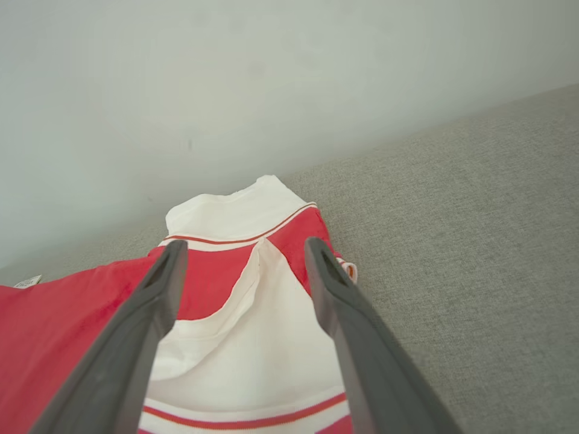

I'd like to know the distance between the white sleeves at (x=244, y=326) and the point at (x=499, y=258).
158 millimeters

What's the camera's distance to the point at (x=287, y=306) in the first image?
190 millimeters

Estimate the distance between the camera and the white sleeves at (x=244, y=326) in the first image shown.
186 millimeters

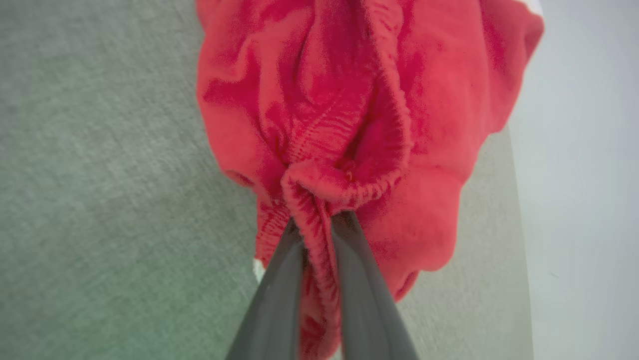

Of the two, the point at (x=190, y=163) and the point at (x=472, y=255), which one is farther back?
the point at (x=472, y=255)

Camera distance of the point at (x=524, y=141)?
397 millimeters

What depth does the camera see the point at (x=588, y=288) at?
443 millimeters

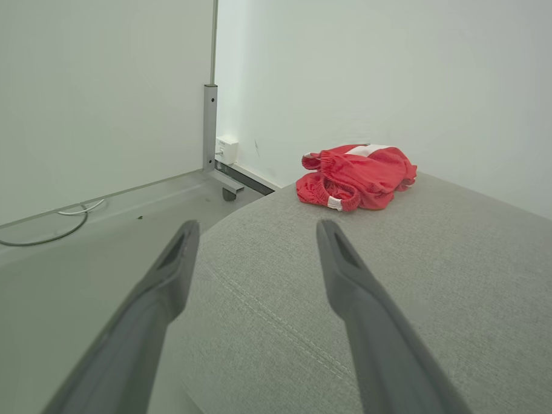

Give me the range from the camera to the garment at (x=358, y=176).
396 millimeters

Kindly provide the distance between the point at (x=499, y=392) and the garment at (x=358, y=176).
260 millimeters

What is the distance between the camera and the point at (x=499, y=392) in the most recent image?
221 millimeters

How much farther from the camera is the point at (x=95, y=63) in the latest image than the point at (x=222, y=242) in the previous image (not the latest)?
572 millimeters

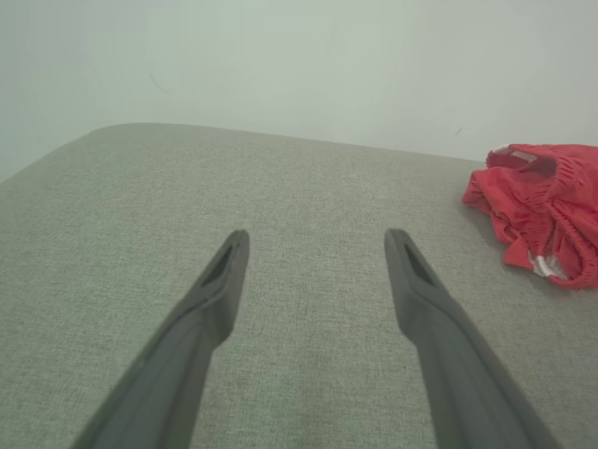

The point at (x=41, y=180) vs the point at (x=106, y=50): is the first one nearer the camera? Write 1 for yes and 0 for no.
1

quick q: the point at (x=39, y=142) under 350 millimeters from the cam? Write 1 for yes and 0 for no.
0

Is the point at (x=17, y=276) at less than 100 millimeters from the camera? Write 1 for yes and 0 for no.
0

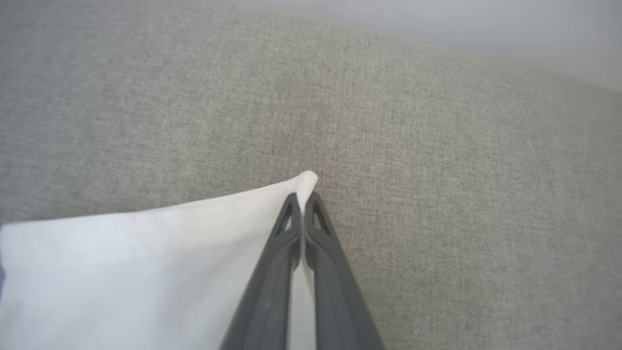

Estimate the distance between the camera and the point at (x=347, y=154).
114 millimeters

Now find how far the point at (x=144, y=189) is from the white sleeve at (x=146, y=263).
32 millimeters

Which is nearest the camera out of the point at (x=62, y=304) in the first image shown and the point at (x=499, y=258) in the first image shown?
the point at (x=499, y=258) in the first image shown

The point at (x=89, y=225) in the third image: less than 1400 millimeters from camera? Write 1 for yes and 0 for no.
1

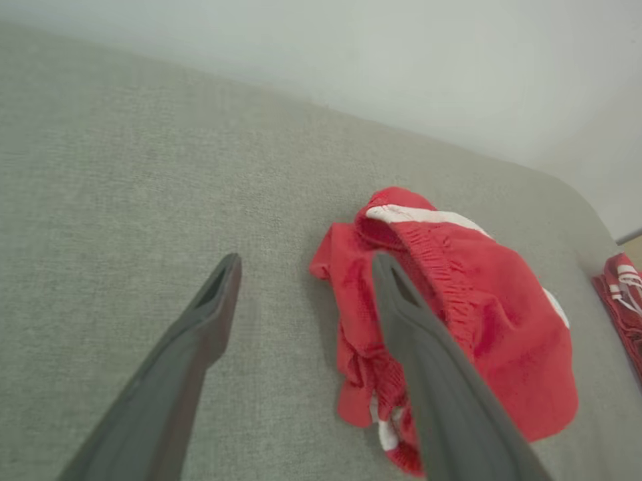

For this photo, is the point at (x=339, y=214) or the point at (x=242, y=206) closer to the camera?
the point at (x=242, y=206)

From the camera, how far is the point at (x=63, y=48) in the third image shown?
613 millimeters

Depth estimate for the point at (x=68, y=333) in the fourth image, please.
202 millimeters

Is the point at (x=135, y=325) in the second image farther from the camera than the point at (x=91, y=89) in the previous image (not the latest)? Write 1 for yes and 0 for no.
0

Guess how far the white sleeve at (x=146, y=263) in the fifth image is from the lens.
96 millimeters

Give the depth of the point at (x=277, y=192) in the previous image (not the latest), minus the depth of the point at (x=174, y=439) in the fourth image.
45 millimeters

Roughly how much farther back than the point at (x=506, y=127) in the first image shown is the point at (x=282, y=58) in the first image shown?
96 millimeters

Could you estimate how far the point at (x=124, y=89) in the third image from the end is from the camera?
648 millimeters

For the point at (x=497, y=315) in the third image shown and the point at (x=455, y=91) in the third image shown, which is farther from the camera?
the point at (x=455, y=91) in the third image shown

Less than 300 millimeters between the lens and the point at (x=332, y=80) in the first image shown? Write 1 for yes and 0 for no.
0

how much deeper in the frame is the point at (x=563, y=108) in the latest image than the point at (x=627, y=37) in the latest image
103 millimeters

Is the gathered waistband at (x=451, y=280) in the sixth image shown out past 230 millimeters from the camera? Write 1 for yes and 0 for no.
0

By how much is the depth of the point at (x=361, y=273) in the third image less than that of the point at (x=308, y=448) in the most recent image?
88 millimeters

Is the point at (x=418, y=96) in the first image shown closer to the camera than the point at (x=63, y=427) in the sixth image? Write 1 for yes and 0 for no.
0

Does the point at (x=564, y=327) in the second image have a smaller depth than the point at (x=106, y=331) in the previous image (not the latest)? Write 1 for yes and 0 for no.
0

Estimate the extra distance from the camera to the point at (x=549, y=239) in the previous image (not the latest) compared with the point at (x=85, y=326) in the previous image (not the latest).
25 millimeters

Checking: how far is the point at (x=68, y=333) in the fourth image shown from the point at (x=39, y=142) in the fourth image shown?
695 millimeters

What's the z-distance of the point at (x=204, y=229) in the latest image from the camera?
204 millimeters

